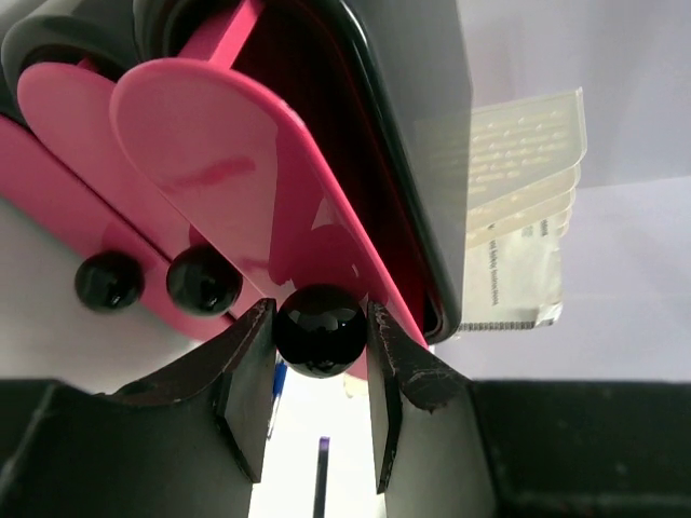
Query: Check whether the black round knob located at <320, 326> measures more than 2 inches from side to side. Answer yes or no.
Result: No.
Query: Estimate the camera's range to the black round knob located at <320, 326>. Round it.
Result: It's about 13 centimetres away.
